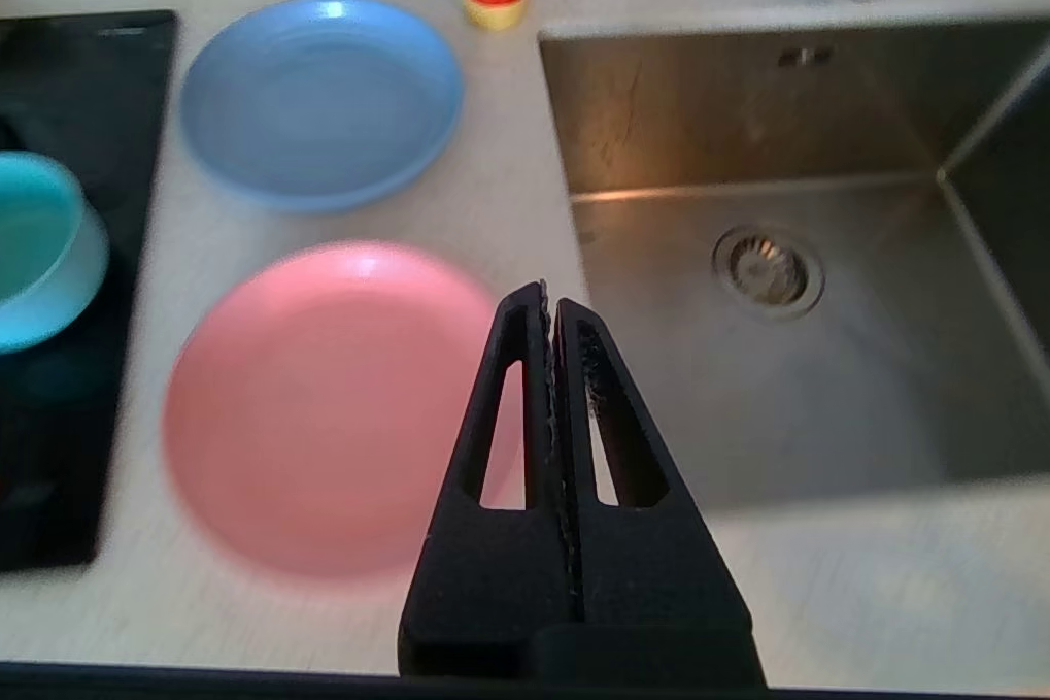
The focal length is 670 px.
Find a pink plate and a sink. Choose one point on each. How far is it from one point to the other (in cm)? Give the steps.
Pink plate: pixel (334, 412), depth ≈ 39.3 cm
Sink: pixel (1003, 298), depth ≈ 68.4 cm
Gap in the image plane ≈ 63.1 cm
Depth gap = 68.4 - 39.3 = 29.1 cm
Distance = sqrt(gap in the image plane^2 + depth gap^2) = sqrt(63.1^2 + 29.1^2) = 69.5 cm
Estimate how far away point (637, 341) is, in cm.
65.6
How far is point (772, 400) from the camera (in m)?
0.632
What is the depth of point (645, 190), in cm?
72.4
